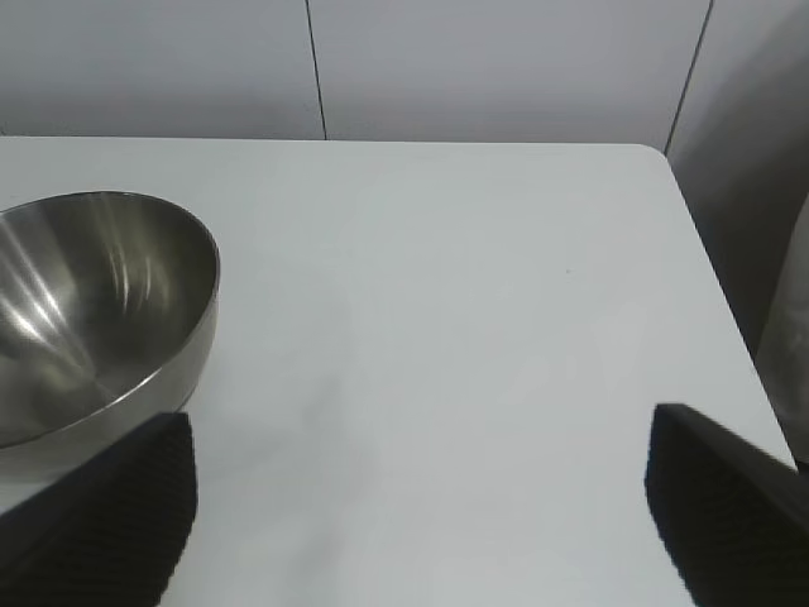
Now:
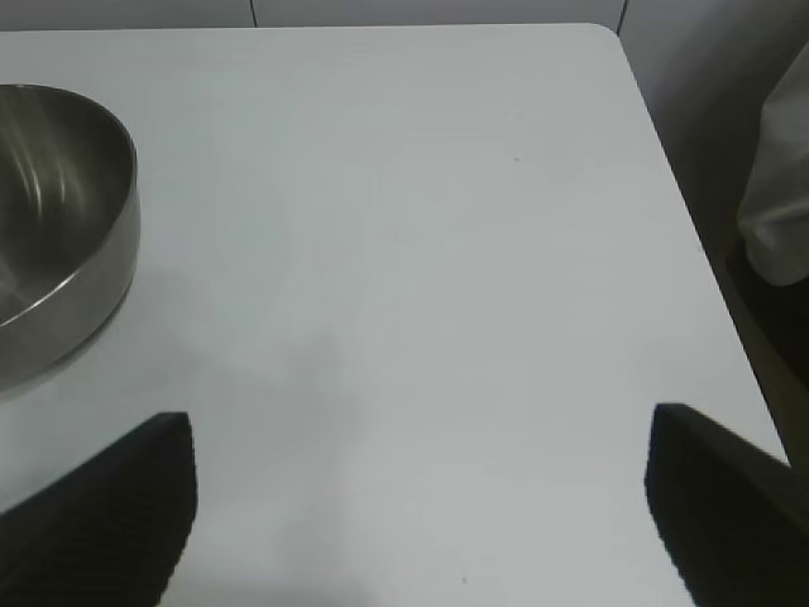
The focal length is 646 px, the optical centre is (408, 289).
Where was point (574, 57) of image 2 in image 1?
[624, 174]
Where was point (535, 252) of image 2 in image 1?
[588, 362]
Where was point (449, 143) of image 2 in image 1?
[504, 252]
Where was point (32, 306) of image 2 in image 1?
[121, 397]
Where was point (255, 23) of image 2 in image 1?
[326, 136]
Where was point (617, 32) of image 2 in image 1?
[665, 152]
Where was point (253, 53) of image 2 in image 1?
[323, 164]
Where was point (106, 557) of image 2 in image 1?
on the gripper
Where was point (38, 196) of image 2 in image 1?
[125, 290]
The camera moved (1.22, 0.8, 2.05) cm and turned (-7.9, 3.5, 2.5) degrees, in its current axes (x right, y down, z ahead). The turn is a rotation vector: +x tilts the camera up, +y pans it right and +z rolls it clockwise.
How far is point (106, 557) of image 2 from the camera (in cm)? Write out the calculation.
Match in image 1: it moves with the camera, so can't triangulate
Estimated depth ~ 9.1 cm
